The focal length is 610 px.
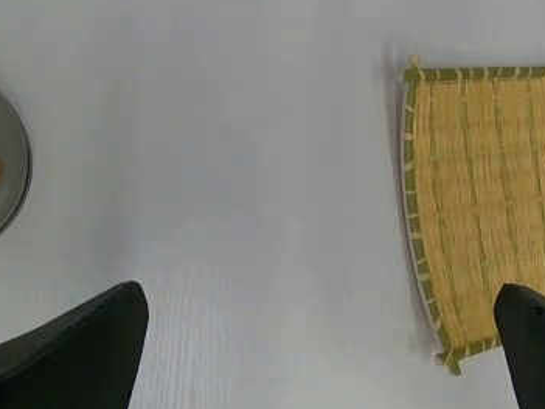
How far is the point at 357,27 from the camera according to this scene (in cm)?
42.5

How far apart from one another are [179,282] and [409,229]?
0.533 ft

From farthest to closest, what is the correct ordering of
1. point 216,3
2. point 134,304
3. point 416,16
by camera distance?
1. point 416,16
2. point 216,3
3. point 134,304

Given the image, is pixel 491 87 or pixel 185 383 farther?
pixel 491 87

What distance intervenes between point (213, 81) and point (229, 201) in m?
0.07

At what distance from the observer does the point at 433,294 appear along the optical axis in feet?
1.38

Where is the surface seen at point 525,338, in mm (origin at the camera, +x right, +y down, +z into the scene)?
(55, 29, 125)

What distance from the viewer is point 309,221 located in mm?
402

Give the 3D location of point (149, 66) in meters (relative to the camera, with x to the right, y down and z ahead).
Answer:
(-0.072, -0.082, 0.373)

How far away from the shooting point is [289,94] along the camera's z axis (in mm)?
403

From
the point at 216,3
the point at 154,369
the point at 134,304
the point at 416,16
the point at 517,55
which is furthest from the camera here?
the point at 517,55

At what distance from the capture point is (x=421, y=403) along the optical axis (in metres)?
0.42

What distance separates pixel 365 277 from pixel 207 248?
113mm

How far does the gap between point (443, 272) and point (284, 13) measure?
21.2 cm

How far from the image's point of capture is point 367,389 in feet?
1.34

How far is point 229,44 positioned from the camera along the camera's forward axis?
1.284 ft

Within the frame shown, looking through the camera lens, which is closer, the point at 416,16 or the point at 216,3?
the point at 216,3

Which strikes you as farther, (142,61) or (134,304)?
(142,61)

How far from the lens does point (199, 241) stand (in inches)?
14.78

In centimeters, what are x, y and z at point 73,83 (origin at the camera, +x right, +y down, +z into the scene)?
(-11.2, -6.8, 35.7)

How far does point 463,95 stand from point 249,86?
16.5 cm

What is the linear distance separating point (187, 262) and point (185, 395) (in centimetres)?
8.0

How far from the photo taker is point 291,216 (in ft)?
1.30
